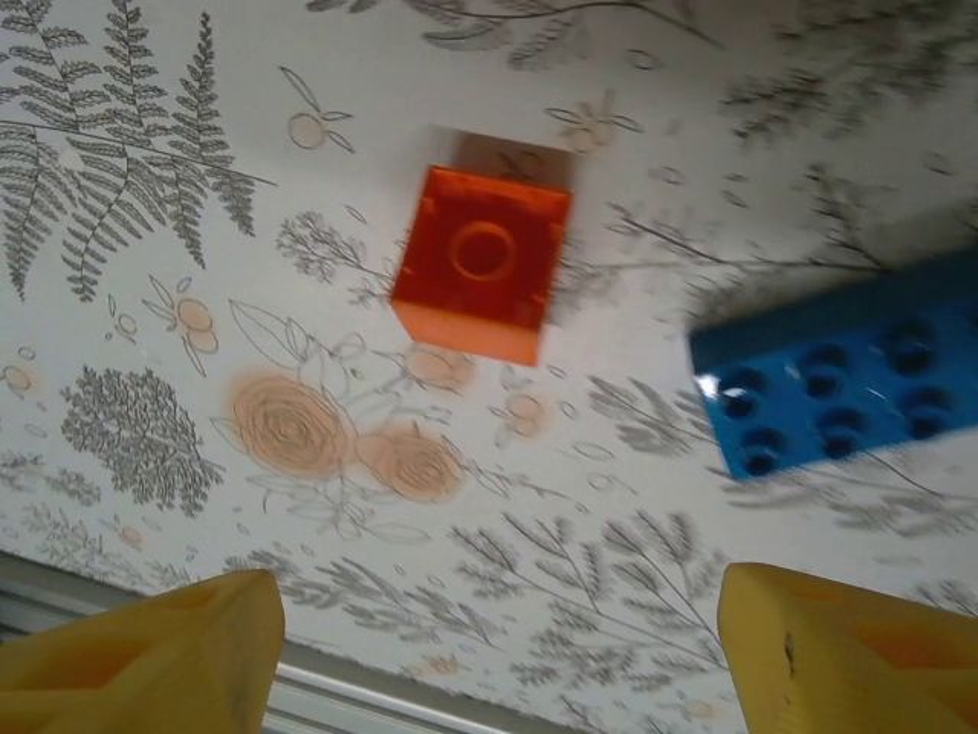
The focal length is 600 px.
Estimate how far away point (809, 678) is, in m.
0.069
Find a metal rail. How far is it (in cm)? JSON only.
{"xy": [92, 589], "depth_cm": 25.7}
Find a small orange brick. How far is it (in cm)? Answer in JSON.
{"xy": [482, 260], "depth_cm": 12.2}
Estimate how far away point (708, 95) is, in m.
0.118
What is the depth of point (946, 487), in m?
0.151
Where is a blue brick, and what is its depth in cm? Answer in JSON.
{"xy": [841, 383], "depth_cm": 11.9}
